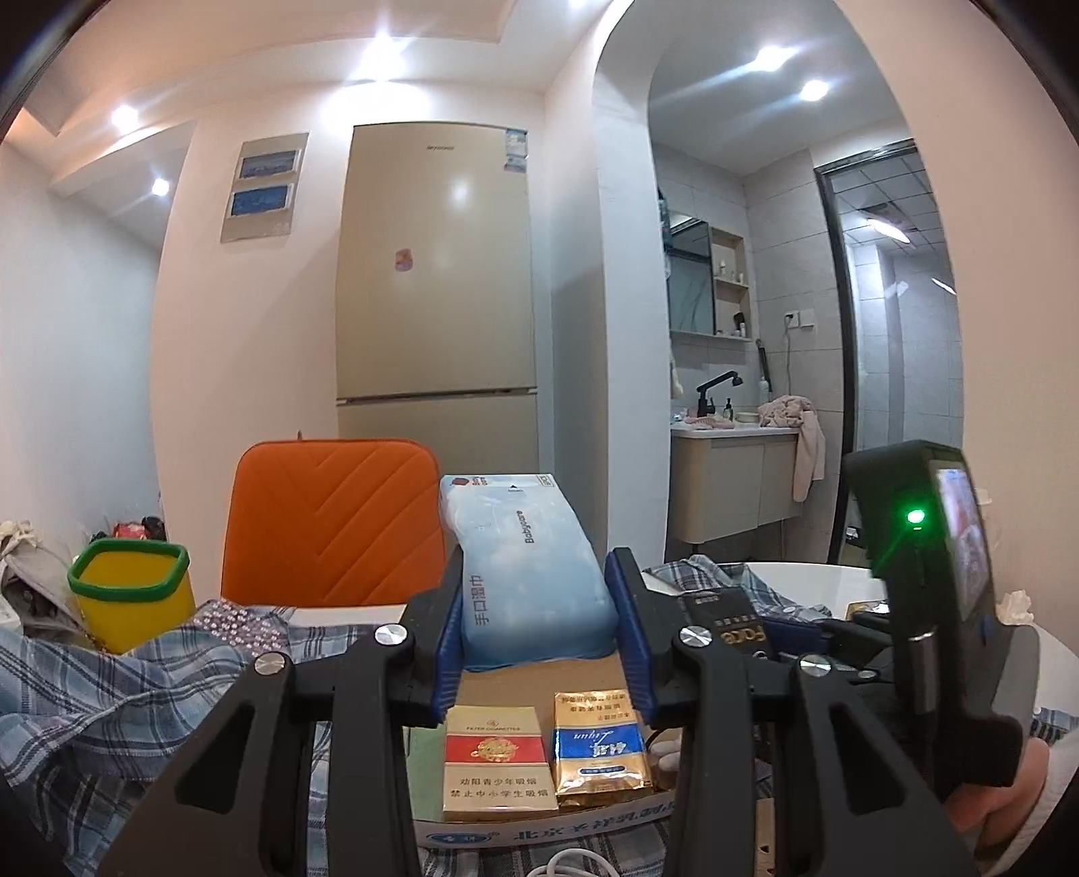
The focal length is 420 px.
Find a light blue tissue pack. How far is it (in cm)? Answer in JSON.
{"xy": [533, 591], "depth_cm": 9.8}
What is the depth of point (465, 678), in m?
0.280
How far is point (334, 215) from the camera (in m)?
1.261
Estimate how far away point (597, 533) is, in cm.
136.7
